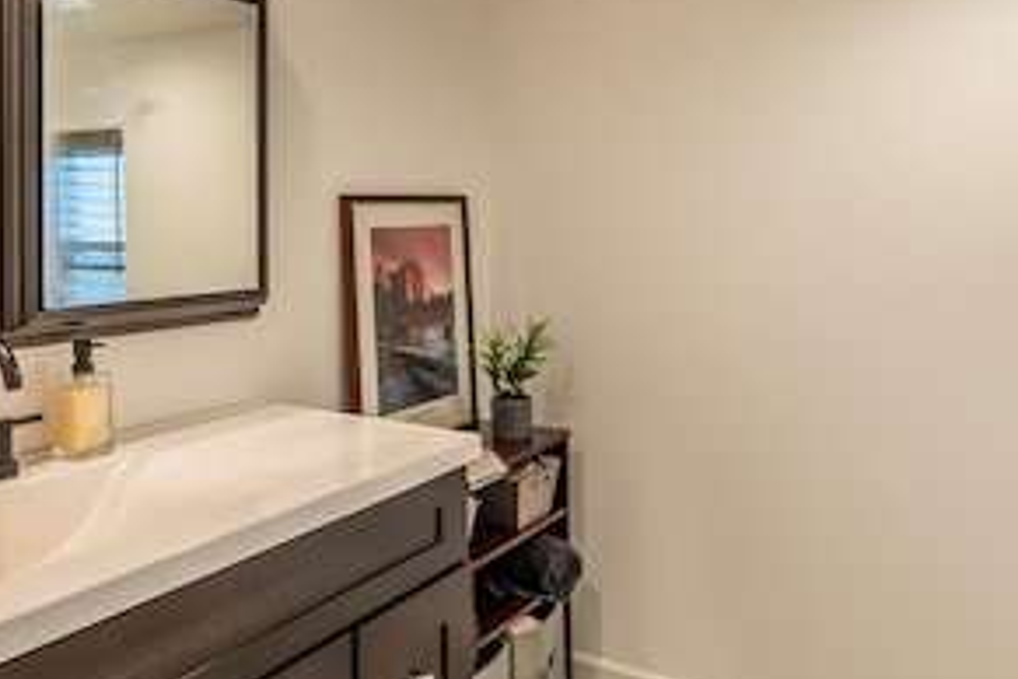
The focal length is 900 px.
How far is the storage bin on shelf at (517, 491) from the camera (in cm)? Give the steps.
Edge pixels: (483, 521), (562, 458)
Real size ≈ 27.4 cm
Size in pixels = √((562 − 483)² + (521 − 458)²) = 101 px
Depth = focal length × real size / size in pixels = 900 × 27.4 / 101 = 244.2 cm
